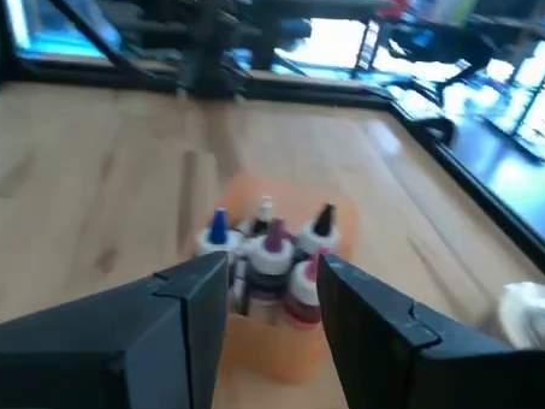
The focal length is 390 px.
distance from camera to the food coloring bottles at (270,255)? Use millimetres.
258 mm
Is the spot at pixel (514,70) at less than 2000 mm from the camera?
no
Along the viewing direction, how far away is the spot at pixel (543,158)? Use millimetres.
2828 mm
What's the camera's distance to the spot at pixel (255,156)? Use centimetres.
56.1 cm
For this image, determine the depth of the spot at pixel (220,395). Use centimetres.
27.3 cm
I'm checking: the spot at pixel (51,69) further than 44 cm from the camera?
yes
